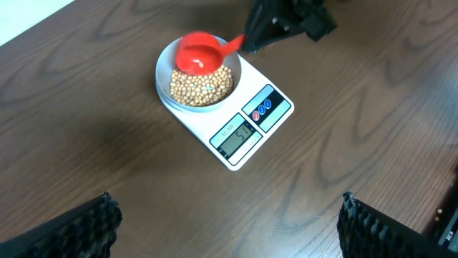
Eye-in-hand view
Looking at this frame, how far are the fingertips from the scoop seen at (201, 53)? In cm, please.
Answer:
roughly 25.5 cm
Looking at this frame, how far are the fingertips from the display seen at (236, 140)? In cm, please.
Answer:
roughly 26.5 cm
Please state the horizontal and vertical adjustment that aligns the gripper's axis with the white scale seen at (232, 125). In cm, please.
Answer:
right: 0.3 cm; down: 8.3 cm
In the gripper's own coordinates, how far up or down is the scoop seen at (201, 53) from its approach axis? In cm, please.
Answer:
up: 2.6 cm
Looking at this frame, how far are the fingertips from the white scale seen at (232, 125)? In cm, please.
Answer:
roughly 27.2 cm
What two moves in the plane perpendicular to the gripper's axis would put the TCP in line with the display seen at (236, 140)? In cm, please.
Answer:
right: 0.8 cm; down: 10.1 cm
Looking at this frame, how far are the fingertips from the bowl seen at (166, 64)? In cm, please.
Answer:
roughly 29.4 cm
